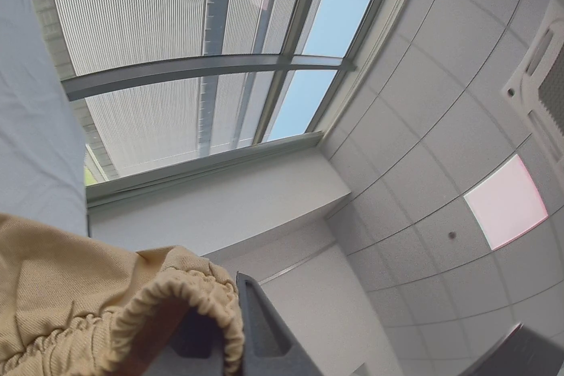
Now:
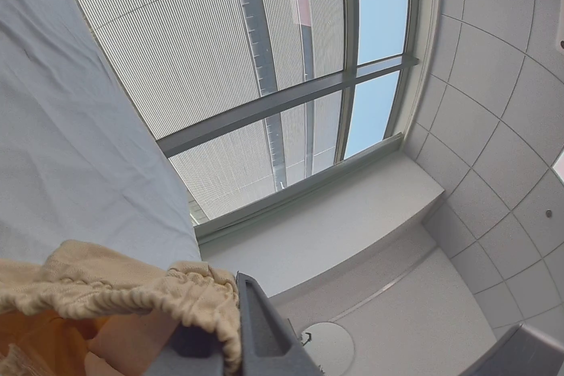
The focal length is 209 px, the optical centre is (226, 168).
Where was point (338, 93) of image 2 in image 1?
[270, 74]
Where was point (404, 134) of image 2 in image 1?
[324, 133]
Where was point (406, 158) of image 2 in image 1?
[320, 155]
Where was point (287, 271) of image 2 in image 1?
[185, 243]
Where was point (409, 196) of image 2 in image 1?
[317, 191]
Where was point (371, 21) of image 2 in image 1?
[322, 15]
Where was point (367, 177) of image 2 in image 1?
[281, 165]
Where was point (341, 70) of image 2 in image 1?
[278, 54]
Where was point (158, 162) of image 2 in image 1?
[54, 100]
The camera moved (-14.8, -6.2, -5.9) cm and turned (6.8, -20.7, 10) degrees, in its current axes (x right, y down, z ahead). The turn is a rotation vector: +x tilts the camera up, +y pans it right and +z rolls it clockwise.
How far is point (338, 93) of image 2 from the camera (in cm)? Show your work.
Same point in image 1: (270, 74)
Lens distortion: too large to triangulate
Depth ≈ 163.3 cm
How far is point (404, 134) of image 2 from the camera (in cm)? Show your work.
Same point in image 1: (324, 133)
Lens distortion: too large to triangulate
Depth ≈ 211.6 cm
